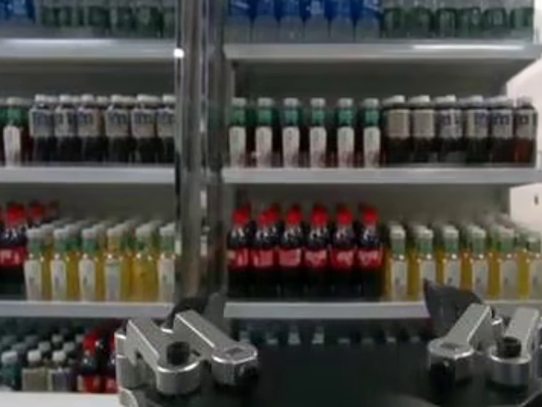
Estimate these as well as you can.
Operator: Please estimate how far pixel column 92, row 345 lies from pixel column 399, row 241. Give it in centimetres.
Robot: roughly 87.4 cm
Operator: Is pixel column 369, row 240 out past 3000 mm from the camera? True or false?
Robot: False
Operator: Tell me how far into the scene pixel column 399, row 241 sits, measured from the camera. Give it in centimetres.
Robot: About 132.1 cm from the camera.
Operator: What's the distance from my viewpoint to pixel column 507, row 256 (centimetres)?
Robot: 129.6 cm, roughly.
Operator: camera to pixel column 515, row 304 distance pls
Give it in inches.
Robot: That's 50.6 in.
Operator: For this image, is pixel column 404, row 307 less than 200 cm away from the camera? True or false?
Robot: True
